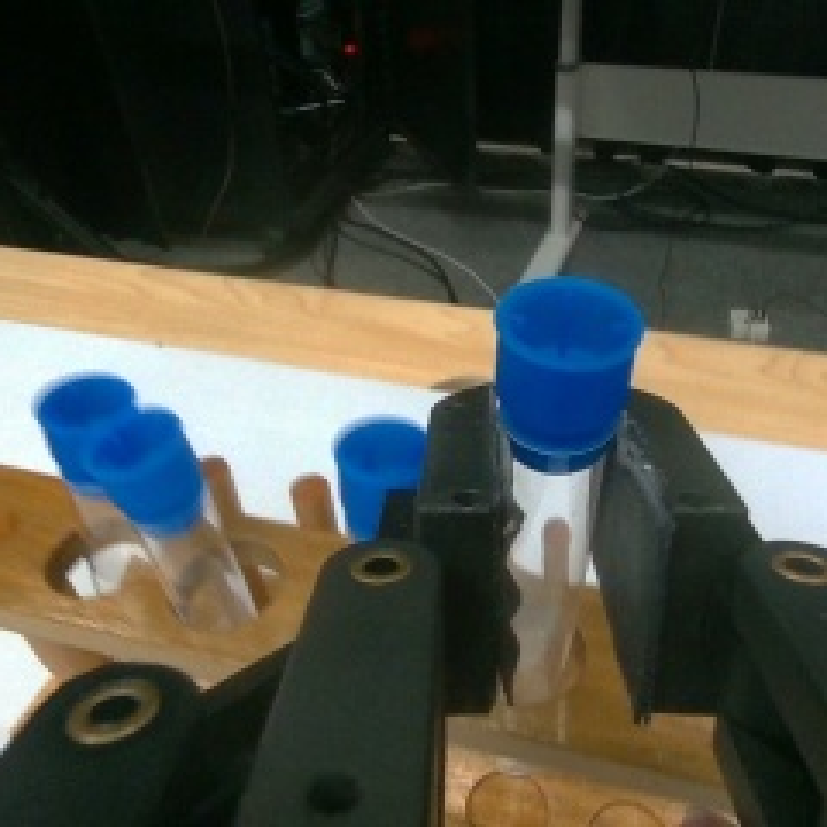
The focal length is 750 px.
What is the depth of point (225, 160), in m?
1.435
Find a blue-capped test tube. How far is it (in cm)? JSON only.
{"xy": [143, 463], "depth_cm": 12.1}
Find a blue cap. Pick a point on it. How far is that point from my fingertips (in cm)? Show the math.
Where the fingertips would meet: pixel (533, 469), depth ≈ 11.2 cm
Blue cap: pixel (570, 322), depth ≈ 7.2 cm
Ahead = object depth − fingertip depth = 7.2 − 11.2 = -4.0 cm
Right of the fingertips ≈ 0.0 cm
Down from the fingertips ≈ -1.7 cm
Distance = √(ahead² + right² + down²) = √((-4.0)² + 0.0² + (-1.7)²) = 4.3 cm
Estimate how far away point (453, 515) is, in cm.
7.4
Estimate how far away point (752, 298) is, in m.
1.531
